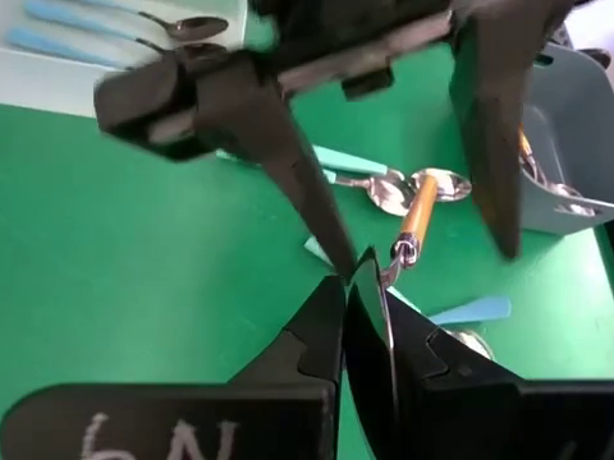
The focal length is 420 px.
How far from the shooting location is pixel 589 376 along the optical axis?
1.158ft

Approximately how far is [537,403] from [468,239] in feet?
1.244

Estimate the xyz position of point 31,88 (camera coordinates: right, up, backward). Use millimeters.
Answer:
(-217, 111, -328)

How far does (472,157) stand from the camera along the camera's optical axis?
0.139 m

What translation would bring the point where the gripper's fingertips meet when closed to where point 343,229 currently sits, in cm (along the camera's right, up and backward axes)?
(-0.1, 1.8, -2.8)

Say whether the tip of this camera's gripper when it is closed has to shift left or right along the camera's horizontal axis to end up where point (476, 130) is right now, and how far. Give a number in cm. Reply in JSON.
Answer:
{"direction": "right", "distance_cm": 4.0}

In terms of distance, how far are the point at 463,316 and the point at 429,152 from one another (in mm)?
175

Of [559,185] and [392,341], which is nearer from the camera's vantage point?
[392,341]

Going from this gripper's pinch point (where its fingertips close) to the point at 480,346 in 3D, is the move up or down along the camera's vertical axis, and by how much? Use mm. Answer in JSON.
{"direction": "down", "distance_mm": 78}

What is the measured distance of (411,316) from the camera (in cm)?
8.1

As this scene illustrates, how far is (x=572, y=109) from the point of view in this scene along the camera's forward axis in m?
0.460

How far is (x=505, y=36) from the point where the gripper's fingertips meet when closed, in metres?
0.085

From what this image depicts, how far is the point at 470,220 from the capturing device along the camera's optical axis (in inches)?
15.76

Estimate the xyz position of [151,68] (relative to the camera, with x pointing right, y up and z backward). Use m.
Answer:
(-0.049, 0.051, -0.132)

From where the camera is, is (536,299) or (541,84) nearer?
(536,299)

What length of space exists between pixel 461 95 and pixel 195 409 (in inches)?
5.43

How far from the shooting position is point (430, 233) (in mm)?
384

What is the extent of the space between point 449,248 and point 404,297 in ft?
0.232

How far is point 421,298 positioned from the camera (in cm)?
35.1

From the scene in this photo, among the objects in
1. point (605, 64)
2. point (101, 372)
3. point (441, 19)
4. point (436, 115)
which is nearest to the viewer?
point (441, 19)

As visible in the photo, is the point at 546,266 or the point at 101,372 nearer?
the point at 101,372

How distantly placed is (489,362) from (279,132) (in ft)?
0.304

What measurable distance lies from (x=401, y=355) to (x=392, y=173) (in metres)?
0.344

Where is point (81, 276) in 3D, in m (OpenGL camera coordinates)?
(-0.161, -0.033, -0.298)

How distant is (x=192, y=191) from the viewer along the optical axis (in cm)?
34.8

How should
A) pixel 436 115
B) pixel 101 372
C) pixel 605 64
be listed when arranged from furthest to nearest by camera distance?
pixel 605 64, pixel 436 115, pixel 101 372

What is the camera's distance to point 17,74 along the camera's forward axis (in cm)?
31.4
